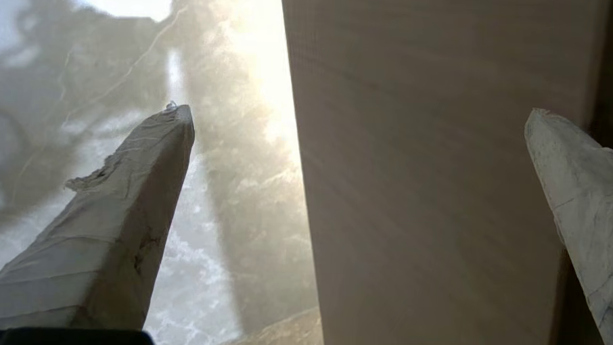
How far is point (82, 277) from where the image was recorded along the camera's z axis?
0.068 meters

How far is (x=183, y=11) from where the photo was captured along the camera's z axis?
45.8 centimetres

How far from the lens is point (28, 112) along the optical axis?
44.0cm

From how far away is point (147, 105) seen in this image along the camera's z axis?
1.575ft

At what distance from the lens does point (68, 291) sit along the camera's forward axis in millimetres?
66

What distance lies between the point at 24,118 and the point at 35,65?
54 millimetres

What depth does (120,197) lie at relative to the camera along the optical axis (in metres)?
0.083

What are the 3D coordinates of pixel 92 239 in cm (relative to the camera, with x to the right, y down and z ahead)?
(-3.5, 1.1, 7.4)

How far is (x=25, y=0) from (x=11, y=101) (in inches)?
3.83

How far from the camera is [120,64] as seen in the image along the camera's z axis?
0.454 m

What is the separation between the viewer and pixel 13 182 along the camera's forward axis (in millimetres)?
460

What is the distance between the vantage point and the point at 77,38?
0.431 meters

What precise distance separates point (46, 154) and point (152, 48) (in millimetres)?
155

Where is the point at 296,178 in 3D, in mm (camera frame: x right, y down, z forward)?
(-13, 6, 592)

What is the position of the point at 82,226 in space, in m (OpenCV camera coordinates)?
(-0.038, 0.009, 0.076)
